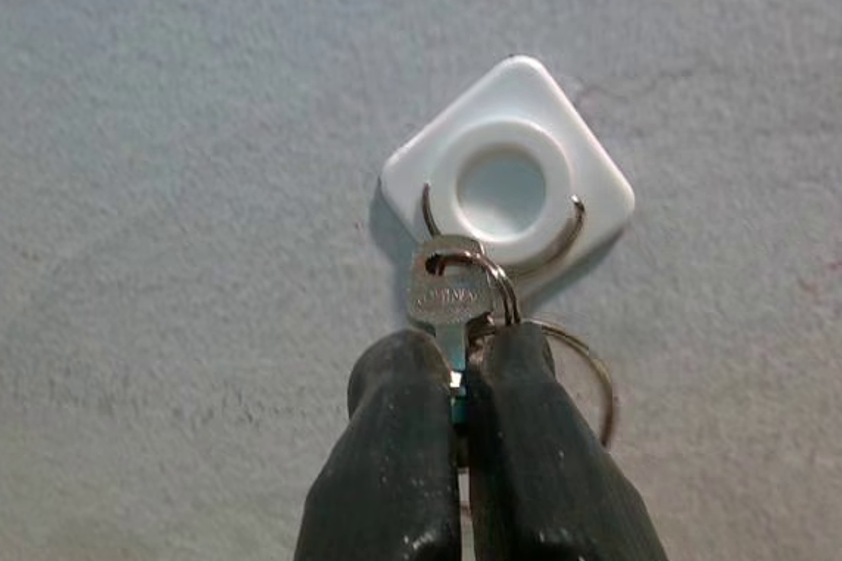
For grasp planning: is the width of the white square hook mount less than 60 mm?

yes

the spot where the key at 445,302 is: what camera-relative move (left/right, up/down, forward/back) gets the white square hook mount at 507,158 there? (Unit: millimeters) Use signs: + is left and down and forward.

[+12, +29, -2]

